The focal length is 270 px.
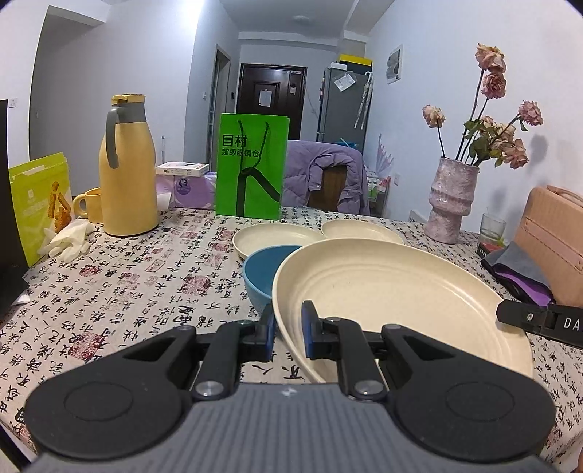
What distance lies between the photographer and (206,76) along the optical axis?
9.515 ft

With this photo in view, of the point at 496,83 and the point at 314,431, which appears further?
the point at 496,83

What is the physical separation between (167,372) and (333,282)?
163 millimetres

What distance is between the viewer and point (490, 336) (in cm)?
16.6

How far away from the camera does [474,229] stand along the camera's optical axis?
0.998 metres

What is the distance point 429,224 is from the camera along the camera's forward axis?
757 millimetres

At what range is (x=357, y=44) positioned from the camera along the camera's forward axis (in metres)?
3.097

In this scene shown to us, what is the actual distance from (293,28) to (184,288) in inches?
189.11

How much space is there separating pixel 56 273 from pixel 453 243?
1002 mm

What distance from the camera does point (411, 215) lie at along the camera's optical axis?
171.0cm

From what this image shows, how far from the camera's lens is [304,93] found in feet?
14.719

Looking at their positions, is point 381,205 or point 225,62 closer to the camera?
point 381,205

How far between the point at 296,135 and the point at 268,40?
1957mm

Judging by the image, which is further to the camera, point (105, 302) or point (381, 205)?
point (381, 205)

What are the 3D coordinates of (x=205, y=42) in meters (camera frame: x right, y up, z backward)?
(-1.020, 2.413, -2.521)

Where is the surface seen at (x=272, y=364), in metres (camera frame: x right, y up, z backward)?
(-0.021, -0.141, -0.293)

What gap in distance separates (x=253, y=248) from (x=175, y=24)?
3135 mm

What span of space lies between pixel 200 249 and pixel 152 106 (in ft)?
9.260

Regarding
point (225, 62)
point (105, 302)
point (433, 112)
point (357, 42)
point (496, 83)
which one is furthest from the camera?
point (225, 62)

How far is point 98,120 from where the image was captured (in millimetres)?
2504

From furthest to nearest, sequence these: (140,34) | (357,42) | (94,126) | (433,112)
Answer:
1. (357,42)
2. (94,126)
3. (140,34)
4. (433,112)

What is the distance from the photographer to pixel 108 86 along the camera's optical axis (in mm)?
2341

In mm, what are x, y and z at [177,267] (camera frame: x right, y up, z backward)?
(-202, -46, -459)
